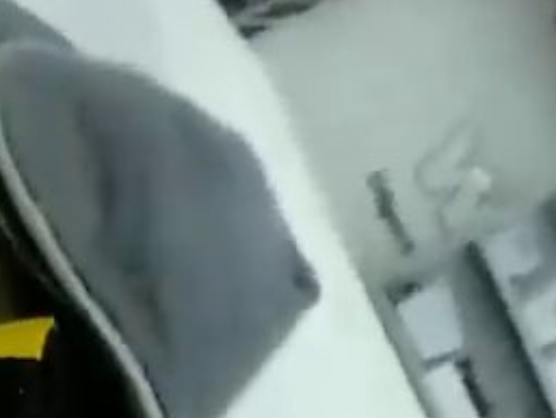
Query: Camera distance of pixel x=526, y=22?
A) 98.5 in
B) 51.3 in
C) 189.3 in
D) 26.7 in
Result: A
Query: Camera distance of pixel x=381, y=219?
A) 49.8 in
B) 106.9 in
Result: B
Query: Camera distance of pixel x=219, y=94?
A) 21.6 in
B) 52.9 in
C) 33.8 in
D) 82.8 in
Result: A
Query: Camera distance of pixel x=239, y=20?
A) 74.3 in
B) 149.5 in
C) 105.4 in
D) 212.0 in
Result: C
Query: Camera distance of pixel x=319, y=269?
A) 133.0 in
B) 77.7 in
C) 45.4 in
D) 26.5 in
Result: D
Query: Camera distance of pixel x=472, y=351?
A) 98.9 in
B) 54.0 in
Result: A
